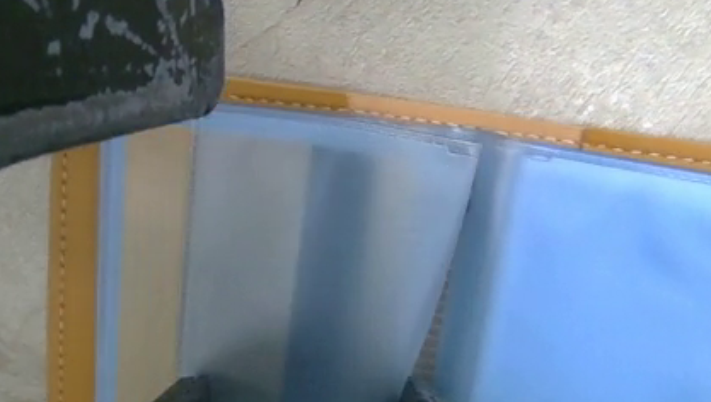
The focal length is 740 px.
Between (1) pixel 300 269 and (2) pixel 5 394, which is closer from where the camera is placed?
(1) pixel 300 269

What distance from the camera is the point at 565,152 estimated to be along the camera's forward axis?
0.446 feet

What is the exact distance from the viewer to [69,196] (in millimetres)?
152

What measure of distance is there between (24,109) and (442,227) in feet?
0.311

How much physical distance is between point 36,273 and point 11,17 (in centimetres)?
11.9

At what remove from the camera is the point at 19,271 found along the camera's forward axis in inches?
6.21

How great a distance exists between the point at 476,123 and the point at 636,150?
0.030 m

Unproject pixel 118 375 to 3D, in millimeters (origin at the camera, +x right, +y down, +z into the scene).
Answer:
(-51, 38, 154)

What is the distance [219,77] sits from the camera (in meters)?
0.077

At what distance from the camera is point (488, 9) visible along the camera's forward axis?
0.142 meters

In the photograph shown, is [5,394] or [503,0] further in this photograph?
[5,394]

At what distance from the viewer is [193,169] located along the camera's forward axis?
14.3 cm

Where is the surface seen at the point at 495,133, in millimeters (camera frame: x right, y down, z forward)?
(26, -12, 144)

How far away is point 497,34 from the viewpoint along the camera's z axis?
0.466 ft

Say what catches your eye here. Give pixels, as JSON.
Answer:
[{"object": "clear sleeve", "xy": [309, 278]}]

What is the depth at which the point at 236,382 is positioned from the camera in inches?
5.80

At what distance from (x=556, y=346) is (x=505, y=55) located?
5.5cm
